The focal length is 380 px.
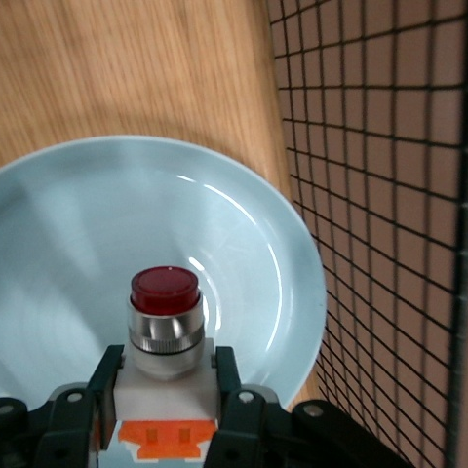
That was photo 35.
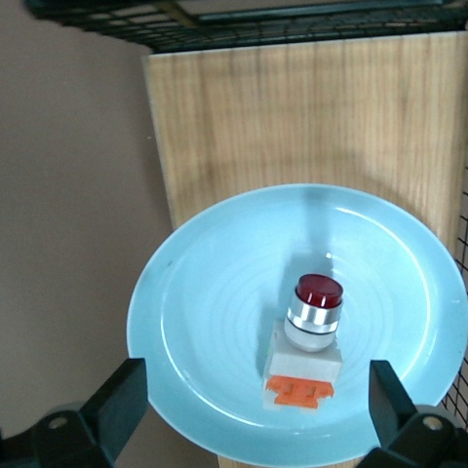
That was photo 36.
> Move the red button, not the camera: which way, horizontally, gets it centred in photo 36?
left
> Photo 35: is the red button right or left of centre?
left
